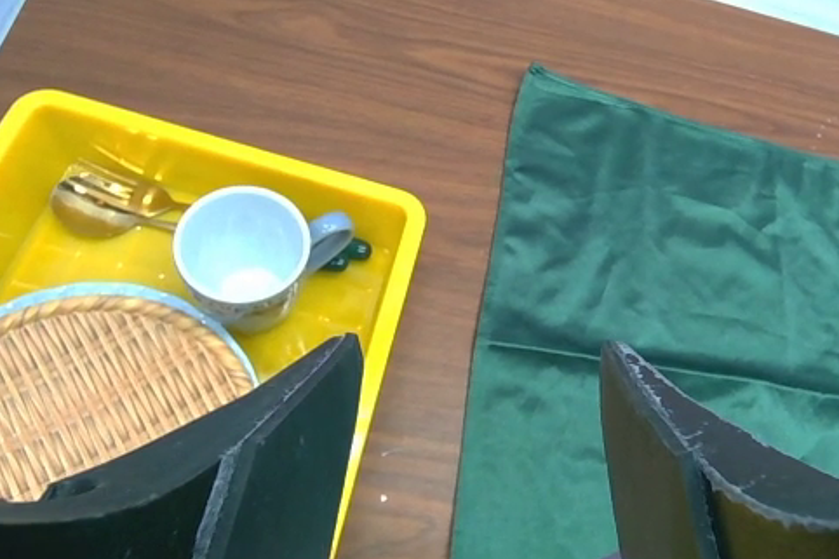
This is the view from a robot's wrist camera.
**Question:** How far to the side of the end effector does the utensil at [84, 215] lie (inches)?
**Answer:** left: 10.1 inches

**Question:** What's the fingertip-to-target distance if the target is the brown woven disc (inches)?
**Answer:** roughly 12.5 inches

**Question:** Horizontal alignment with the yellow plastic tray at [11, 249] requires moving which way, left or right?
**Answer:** left

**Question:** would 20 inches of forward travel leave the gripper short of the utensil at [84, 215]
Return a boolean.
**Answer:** false

